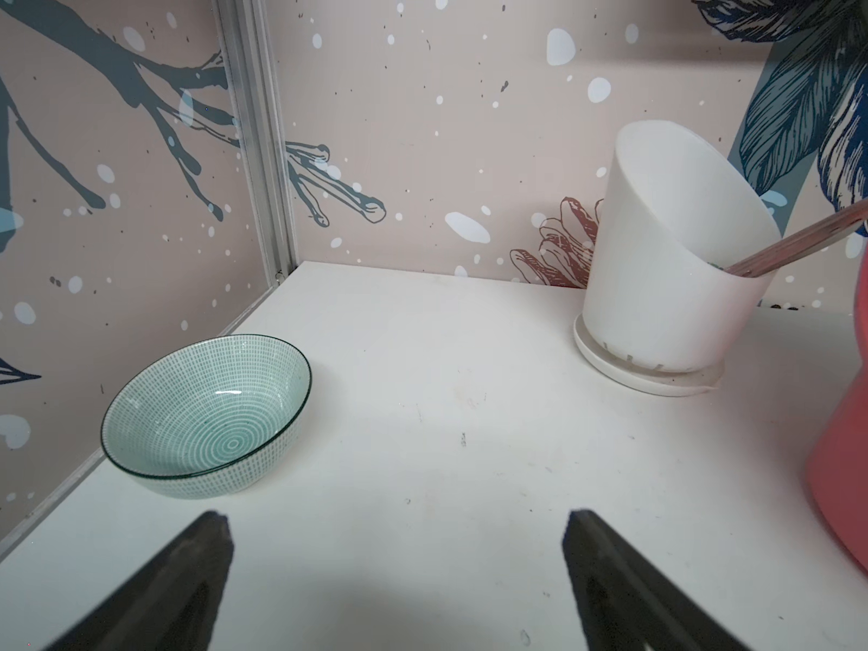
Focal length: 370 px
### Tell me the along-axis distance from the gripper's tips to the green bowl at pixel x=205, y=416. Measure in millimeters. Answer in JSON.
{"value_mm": 134}

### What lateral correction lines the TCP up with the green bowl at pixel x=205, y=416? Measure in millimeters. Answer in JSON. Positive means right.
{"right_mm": -133}

